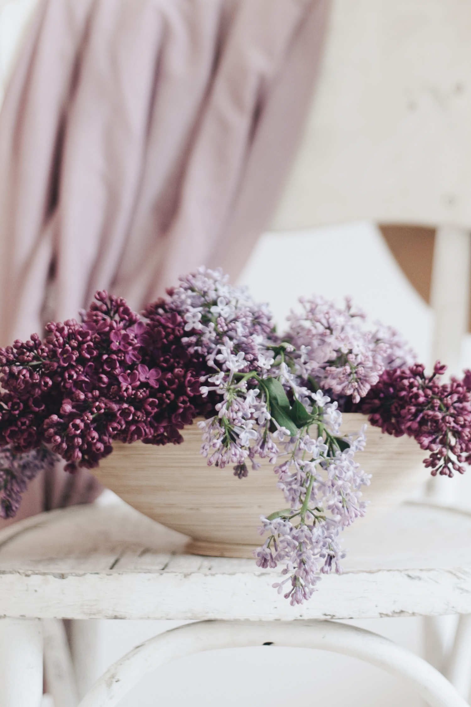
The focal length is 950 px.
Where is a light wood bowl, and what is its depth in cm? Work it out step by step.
Location: (246, 498)
Edge pixels: (107, 486), (426, 475)
Size in pixels = sqrt((426 - 107)^2 + (486 - 475)^2) = 319 px
True size: about 24.0 cm
Distance from the camera = focal length * true size / size in pixels = 950 * 24.0 / 319 = 71.5 cm
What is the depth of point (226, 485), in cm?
70.4
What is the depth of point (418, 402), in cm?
67.5
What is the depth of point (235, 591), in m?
0.673
